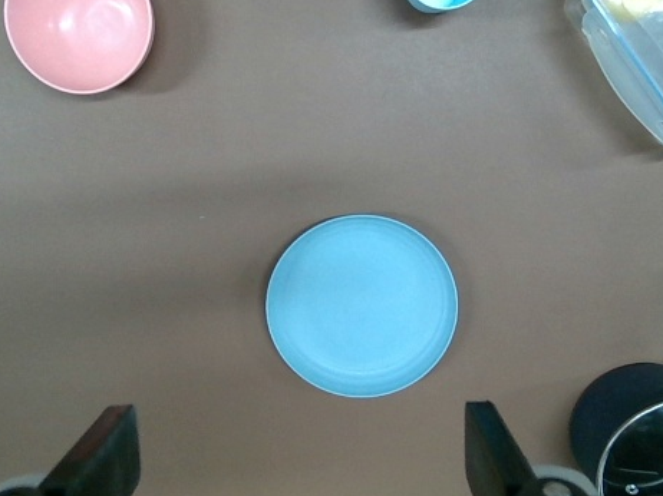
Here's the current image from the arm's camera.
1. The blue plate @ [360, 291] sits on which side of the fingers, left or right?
right
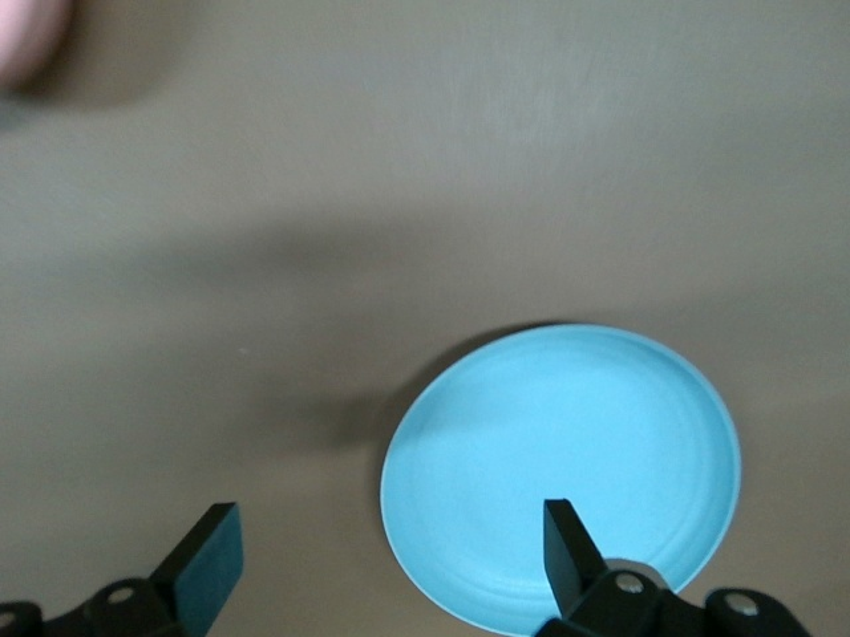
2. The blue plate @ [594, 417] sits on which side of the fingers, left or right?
right
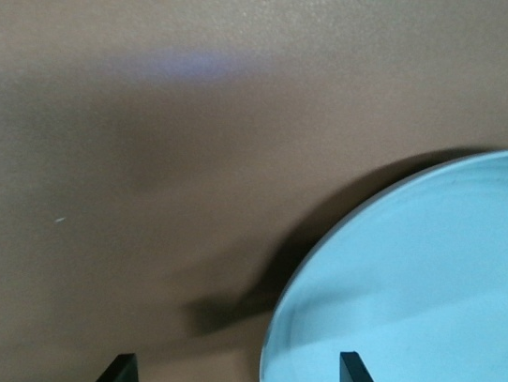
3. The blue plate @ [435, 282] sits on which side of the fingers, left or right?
right
